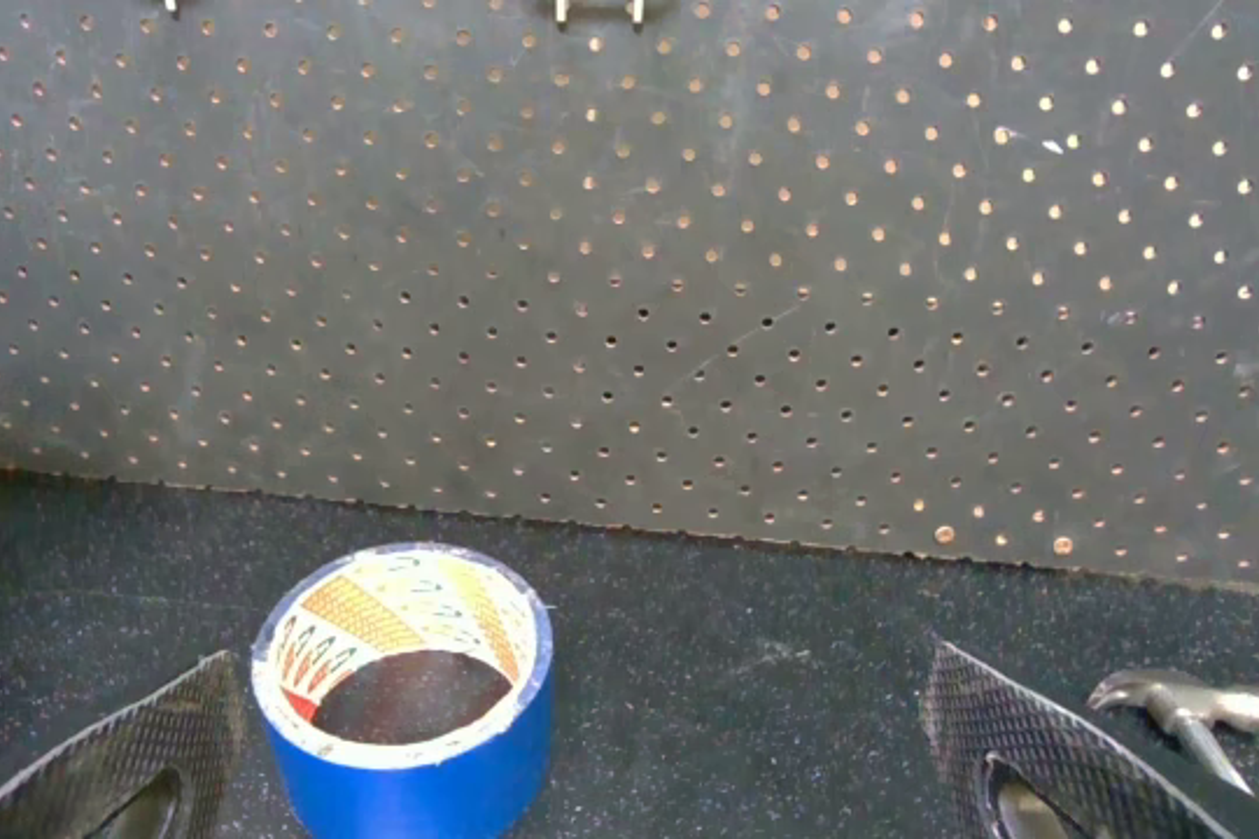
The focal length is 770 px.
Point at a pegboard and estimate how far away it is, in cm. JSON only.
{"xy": [791, 271], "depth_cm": 30.3}
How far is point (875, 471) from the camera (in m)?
0.330
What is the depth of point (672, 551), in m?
0.346
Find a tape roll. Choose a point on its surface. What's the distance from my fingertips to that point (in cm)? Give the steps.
Where the fingertips would meet: at (585, 661), depth ≈ 9.9 cm
Tape roll: at (404, 597), depth ≈ 27.7 cm
Ahead = object depth - fingertip depth = 27.7 - 9.9 = 17.8 cm
Right of the fingertips ≈ -6.5 cm
Down from the fingertips ≈ 3.1 cm
Straight-line distance = √(ahead² + right² + down²) = √(17.8² + (-6.5)² + 3.1²) = 19.2 cm
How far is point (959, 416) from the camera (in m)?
0.316
